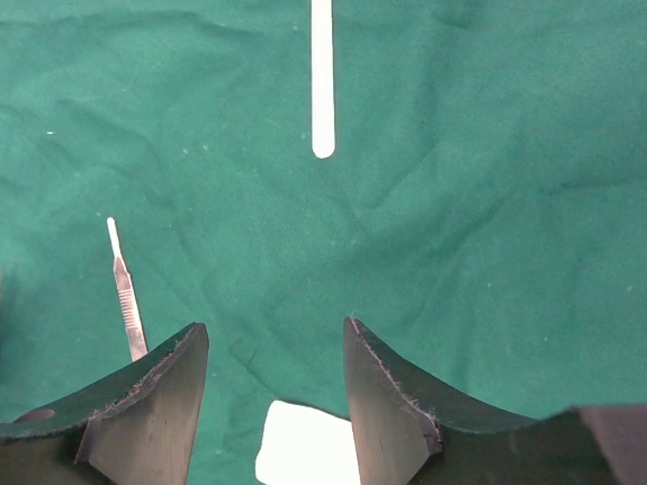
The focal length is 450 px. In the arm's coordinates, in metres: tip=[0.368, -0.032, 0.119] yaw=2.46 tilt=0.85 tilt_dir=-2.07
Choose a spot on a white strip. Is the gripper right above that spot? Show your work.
White strip: at (322, 80)
Going straight down, the gripper lands at: (314, 301)
Gap right in the image ~ 0.007 m
Gap up in the image ~ 0.112 m
Image right, in the arm's axes = (cos(yaw), sin(yaw)) = (cos(2.46), sin(2.46)) = (-0.777, 0.630)
Image up, in the arm's axes = (-sin(yaw), cos(yaw)) = (-0.630, -0.777)
Move = gap right * image right + gap up * image up = 0.007 * (-0.777, 0.630) + 0.112 * (-0.630, -0.777) = (-0.076, -0.083) m
Target = tip + move = (0.368, -0.032) + (-0.076, -0.083) = (0.292, -0.115) m
Distance to move = sqrt((-0.076)**2 + (-0.083)**2) = 0.113 m
Lined up (within 0.02 m)? 0.113 >= 0.02, so no
